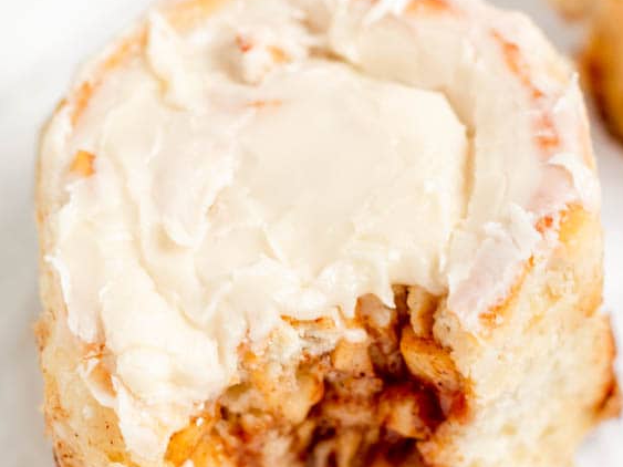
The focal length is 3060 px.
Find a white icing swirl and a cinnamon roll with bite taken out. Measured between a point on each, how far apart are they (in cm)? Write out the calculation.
White icing swirl: at (298, 170), depth: about 42.4 cm
Cinnamon roll with bite taken out: at (318, 271), depth: about 41.7 cm
Gap in the image plane: about 1.4 cm
Depth gap = 42.4 - 41.7 = 0.7 cm
Total distance = sqrt(gap in the image plane^2 + depth gap^2) = sqrt(1.4^2 + 0.7^2) = 1.6 cm
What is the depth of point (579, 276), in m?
0.42
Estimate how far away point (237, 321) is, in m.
0.41
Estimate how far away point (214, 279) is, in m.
0.42
